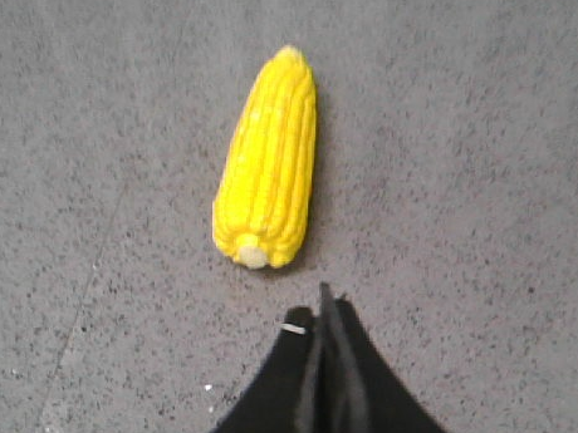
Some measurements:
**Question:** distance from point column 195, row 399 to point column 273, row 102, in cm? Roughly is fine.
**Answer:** 17 centimeters

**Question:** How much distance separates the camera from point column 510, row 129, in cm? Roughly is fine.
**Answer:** 42 centimeters

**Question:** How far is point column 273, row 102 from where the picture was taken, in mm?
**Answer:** 366 millimeters

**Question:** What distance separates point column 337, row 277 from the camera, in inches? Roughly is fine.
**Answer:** 13 inches

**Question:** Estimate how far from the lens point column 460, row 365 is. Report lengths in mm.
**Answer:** 308 millimeters

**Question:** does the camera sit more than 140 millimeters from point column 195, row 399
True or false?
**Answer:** true

